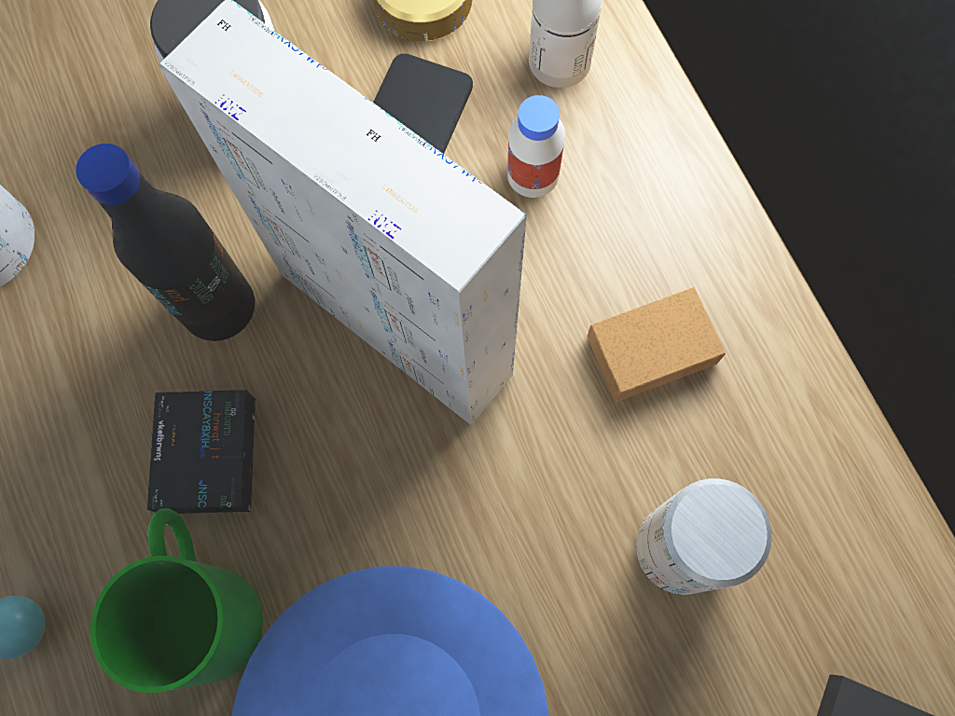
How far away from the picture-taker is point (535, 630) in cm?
67.7

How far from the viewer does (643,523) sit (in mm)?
679

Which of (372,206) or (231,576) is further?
(231,576)

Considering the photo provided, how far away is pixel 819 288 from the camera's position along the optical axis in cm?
126.7

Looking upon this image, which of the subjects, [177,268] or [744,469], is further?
[744,469]

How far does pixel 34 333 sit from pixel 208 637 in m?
0.279

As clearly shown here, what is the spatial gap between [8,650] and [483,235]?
458 mm

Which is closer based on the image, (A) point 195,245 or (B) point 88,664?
(A) point 195,245

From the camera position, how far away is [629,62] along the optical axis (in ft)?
2.643

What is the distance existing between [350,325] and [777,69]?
0.699 metres

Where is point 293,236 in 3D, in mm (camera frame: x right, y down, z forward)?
(-116, -77, 596)

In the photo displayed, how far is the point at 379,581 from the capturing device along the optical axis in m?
0.672

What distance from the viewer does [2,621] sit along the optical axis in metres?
0.642

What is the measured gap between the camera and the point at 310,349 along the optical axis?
2.421ft

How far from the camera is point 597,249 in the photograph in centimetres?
75.8

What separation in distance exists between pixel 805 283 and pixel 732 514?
0.828 feet

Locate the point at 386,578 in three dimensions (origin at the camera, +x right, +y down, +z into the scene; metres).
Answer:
(-0.065, 0.157, 0.672)
